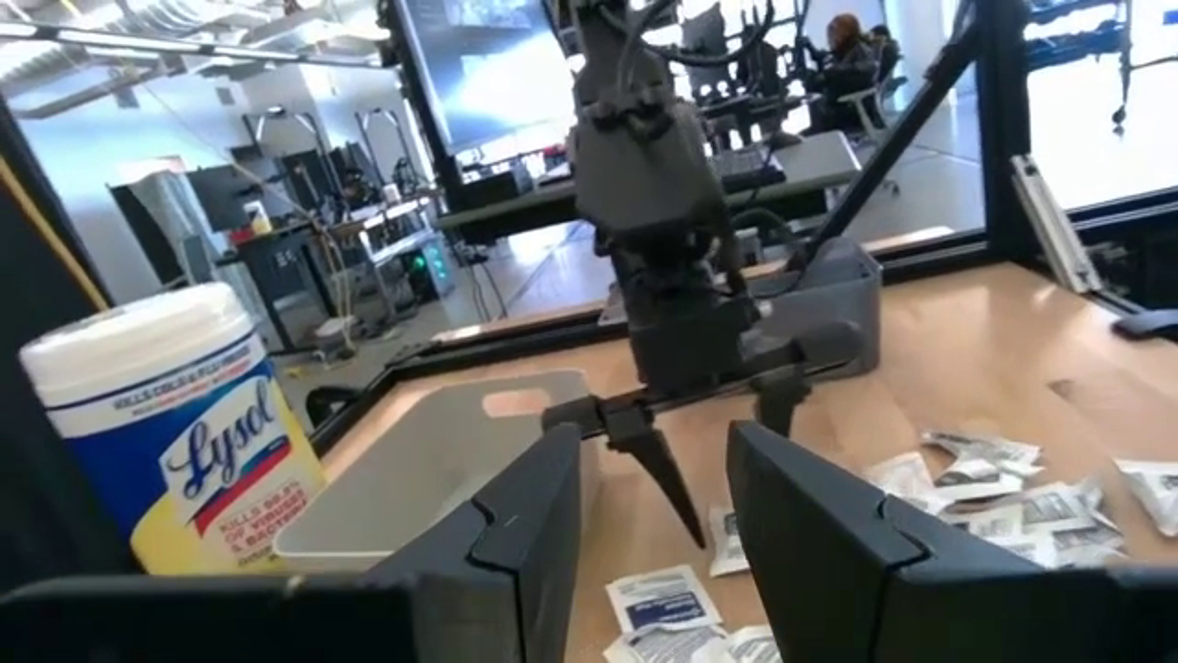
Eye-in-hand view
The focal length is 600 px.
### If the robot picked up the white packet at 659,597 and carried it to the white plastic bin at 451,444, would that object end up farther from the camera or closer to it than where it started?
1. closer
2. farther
2.

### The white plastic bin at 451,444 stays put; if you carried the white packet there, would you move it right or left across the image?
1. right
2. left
2.

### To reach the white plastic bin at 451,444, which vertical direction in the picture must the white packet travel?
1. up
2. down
1.

